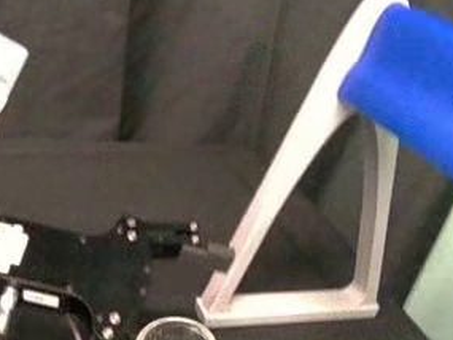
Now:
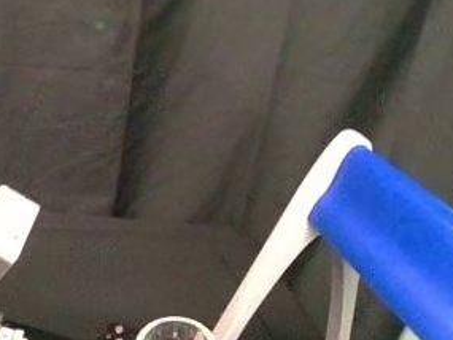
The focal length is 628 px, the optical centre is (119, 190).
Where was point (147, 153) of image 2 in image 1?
[151, 69]
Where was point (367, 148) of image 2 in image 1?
[405, 5]
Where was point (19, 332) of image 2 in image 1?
[18, 228]
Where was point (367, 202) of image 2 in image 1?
[409, 61]
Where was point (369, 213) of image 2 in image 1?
[411, 73]
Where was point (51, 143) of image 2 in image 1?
[48, 62]
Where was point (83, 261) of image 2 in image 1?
[89, 183]
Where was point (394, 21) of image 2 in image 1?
out of view
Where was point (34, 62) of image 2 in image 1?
out of view
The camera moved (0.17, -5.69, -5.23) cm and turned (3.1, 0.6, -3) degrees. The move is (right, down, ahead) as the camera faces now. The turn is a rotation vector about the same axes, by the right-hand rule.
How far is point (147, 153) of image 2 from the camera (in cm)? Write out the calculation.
Same point in image 1: (151, 69)
Lens distortion: small
Corrected for the turn = (151, 69) rotated by (-3.1, -0.6, 3) degrees = (150, 106)
Shift in y = 106 - 153 = -47 px
Pixels from centre = 106 - 190 = -84 px
Depth = (focal length · move down - pixels from centre · move ahead) / shift = (628 · (-5.69) - (-84) · (-5.23)) / (-47) = (-3573.32 - 439.32) / (-47) = -4012.64 / (-47) = 85.4 cm
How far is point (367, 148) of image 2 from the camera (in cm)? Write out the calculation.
Same point in image 1: (405, 5)
Lens distortion: small
Corrected for the turn = (405, 5) rotated by (-3.1, -0.6, 3) degrees = (402, 57)
Shift in y = 57 - 148 = -91 px
Pixels from centre = 57 - 190 = -133 px
Depth = (focal length · move down - pixels from centre · move ahead) / shift = (628 · (-5.69) - (-133) · (-5.23)) / (-91) = (-3573.32 - 695.59) / (-91) = -4268.91 / (-91) = 46.9 cm
